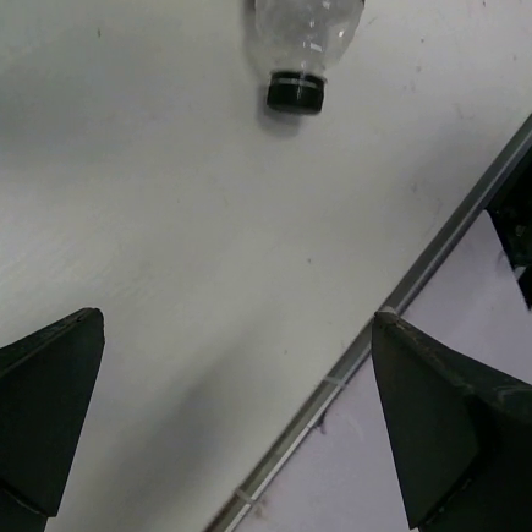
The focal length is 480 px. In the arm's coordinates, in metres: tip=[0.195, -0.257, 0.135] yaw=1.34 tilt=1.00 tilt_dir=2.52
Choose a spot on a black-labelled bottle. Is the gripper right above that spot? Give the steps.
Black-labelled bottle: at (308, 7)
Going straight down, the gripper lands at: (128, 299)
Offset right in the picture ≈ 0.076 m
Offset up in the picture ≈ 0.149 m
Picture right, in the arm's axes = (cos(yaw), sin(yaw)) = (cos(1.34), sin(1.34)) = (0.229, 0.973)
Picture up, in the arm's axes = (-sin(yaw), cos(yaw)) = (-0.973, 0.229)
Move = offset right × picture right + offset up × picture up = 0.076 × (0.229, 0.973) + 0.149 × (-0.973, 0.229) = (-0.128, 0.108) m
Goal = tip + move = (0.195, -0.257) + (-0.128, 0.108) = (0.067, -0.149) m
Distance to move = √((-0.128)² + 0.108²) = 0.167 m
Lined up (within 0.02 m)? 0.167 ≥ 0.02, so no
